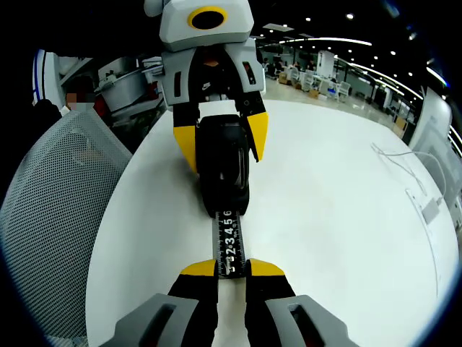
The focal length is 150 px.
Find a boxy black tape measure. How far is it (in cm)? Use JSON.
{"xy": [229, 247], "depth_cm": 12.4}
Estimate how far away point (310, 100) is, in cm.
281.6
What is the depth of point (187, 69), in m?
0.106
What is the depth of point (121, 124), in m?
1.084
